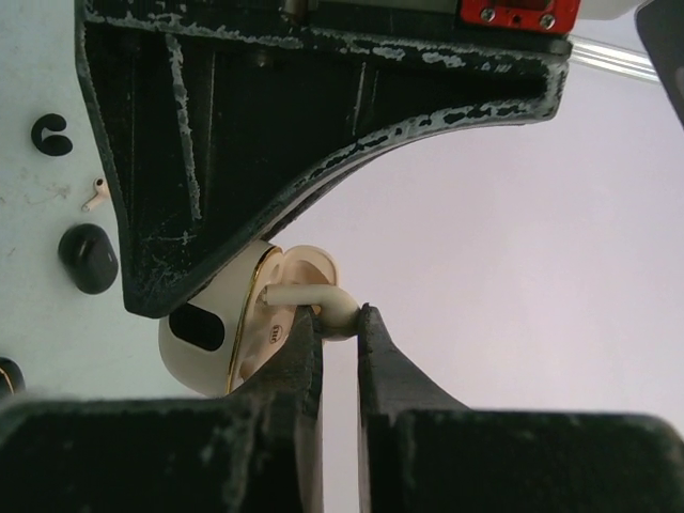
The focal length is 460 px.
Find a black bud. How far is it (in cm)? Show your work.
Position in the image: (51, 133)
Opposite edges: (44, 116), (56, 156)
Span in pixels = sqrt((56 - 44)^2 + (156 - 116)^2) = 42 px
Physical span: about 2.5 cm
Depth = focal length * physical span / span in pixels = 460 * 2.5 / 42 = 27.4 cm
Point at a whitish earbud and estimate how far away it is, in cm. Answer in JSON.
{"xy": [308, 294], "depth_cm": 13.6}
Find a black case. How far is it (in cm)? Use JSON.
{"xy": [87, 258], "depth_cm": 34.3}
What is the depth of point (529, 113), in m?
0.08
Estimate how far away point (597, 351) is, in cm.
74.2
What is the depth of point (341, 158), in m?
0.10
